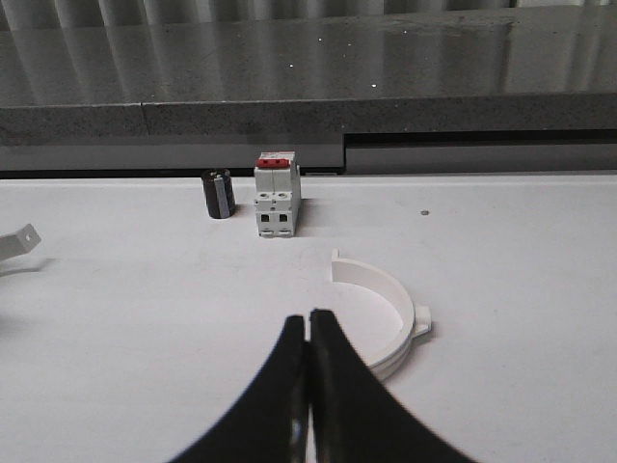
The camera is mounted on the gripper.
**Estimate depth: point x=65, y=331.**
about 37.0 cm

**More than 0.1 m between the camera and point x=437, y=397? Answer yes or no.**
yes

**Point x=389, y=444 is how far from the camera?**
about 6.3 cm

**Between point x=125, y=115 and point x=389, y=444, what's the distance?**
about 55.4 cm

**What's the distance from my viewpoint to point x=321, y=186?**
about 55.2 cm

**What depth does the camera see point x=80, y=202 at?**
about 55.3 cm

